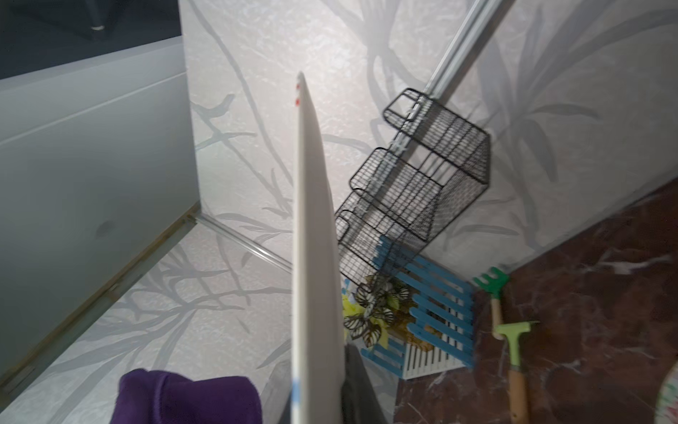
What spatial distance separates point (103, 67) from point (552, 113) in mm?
2045

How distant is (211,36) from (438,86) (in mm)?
498

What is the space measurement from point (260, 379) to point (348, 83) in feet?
2.722

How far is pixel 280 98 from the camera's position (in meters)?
0.576

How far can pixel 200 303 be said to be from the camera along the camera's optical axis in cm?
82.0

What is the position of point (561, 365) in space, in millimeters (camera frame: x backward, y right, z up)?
(-403, 361, -232)

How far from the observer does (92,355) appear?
0.649m

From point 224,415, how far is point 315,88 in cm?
55.7

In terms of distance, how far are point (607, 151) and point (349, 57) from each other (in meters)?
0.477

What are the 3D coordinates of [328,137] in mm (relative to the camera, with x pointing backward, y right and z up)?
(-598, -27, 170)

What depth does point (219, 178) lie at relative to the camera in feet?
2.682

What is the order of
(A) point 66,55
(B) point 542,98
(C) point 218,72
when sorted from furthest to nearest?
(A) point 66,55, (C) point 218,72, (B) point 542,98

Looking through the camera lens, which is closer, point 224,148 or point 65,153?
point 224,148

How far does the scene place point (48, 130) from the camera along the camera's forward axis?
1239 mm

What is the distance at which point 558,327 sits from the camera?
1.428 feet

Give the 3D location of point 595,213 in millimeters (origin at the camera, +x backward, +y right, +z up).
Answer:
(-477, 485, -3)

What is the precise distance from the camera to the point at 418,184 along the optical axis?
1.813 ft

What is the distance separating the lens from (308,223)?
2.88 inches

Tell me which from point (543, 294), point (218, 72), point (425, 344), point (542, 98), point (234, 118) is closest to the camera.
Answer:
point (542, 98)

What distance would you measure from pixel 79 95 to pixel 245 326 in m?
1.562

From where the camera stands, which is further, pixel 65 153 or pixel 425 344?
pixel 65 153

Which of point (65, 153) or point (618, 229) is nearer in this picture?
point (618, 229)

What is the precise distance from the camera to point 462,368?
0.591m
